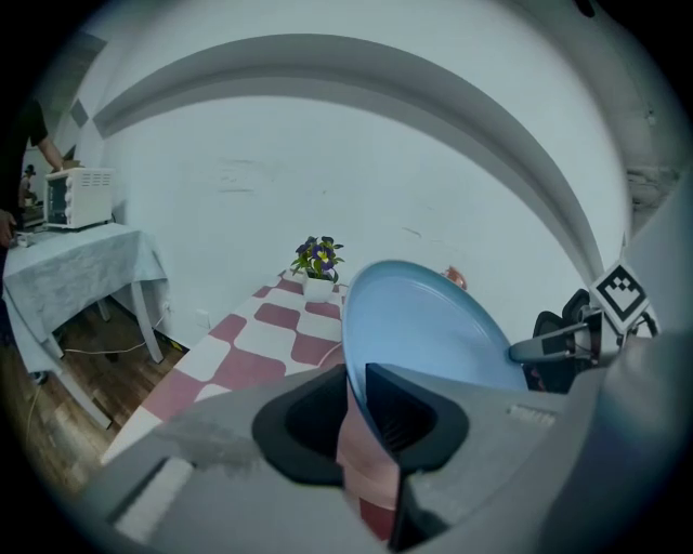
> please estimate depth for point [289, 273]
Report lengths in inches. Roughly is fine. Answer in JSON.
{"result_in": 19}
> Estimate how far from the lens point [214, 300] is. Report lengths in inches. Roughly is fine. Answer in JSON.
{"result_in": 22}
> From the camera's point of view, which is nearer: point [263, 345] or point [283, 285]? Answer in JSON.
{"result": "point [263, 345]"}
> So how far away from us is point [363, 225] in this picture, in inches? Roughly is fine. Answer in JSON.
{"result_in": 20}
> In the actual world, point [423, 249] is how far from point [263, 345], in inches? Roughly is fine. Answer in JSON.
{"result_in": 21}
